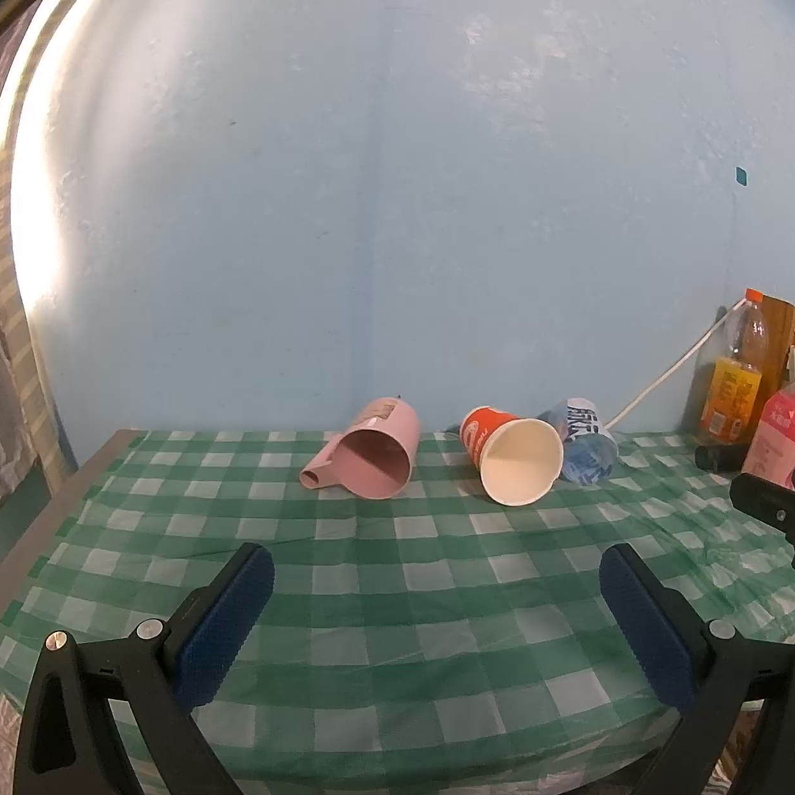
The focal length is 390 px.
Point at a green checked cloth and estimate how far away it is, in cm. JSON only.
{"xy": [438, 658], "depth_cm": 21.8}
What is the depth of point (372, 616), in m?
0.245
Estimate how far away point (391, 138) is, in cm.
35.4
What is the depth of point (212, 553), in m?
0.272
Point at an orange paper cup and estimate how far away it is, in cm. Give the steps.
Location: (516, 453)
Opposite edges: (497, 501), (518, 417)
Apparent span = √((518 − 497)² + (501 − 417)²) = 87 px
True span ≈ 8.6 cm
Depth = focal length × true span / apparent span = 390 × 8.6 / 87 = 38.6 cm
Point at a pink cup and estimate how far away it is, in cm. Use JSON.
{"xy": [371, 459], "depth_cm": 40.1}
